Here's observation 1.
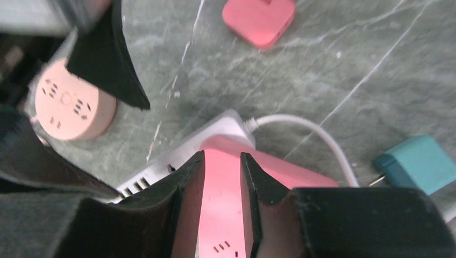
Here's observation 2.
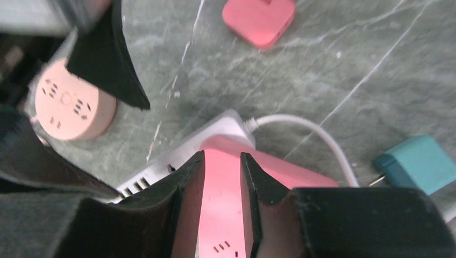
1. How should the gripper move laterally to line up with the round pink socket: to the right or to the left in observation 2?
left
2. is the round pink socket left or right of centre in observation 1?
left
